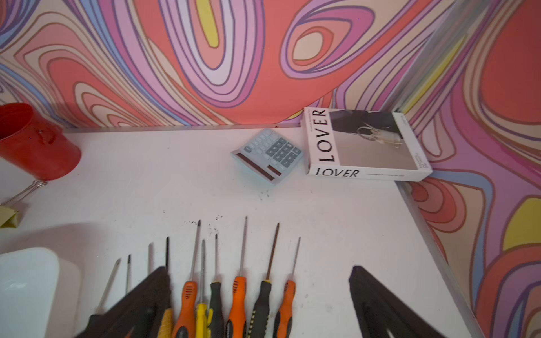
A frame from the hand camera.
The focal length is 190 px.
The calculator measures 0.126 metres across.
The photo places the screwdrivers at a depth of 0.292 metres.
